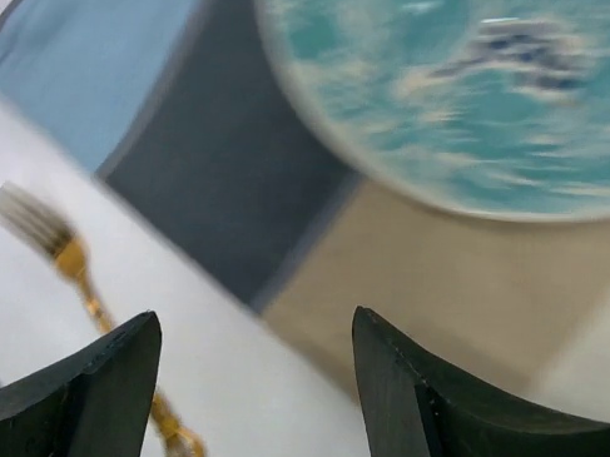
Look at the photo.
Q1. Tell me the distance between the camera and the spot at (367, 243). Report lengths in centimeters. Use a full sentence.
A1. Along the camera's viewing axis, the spot at (367, 243) is 21.4 cm out.

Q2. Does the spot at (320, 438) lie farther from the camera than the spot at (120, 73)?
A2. nope

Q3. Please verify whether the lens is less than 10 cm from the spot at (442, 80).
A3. nope

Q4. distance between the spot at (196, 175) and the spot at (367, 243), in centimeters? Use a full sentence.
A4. The distance from the spot at (196, 175) to the spot at (367, 243) is 9.3 cm.

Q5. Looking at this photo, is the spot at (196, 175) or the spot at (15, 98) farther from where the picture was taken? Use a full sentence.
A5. Depth comparison of the spot at (196, 175) and the spot at (15, 98): the farther is the spot at (15, 98).

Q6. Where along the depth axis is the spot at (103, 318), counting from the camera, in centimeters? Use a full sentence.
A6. From where the picture was taken, the spot at (103, 318) is about 28.1 cm away.

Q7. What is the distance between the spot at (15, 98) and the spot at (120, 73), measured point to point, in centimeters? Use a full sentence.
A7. In the real scene, the spot at (15, 98) and the spot at (120, 73) are separated by 7.7 cm, point to point.

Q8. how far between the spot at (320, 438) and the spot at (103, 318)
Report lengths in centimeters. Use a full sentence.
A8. The actual distance between the spot at (320, 438) and the spot at (103, 318) is close to 14.4 cm.

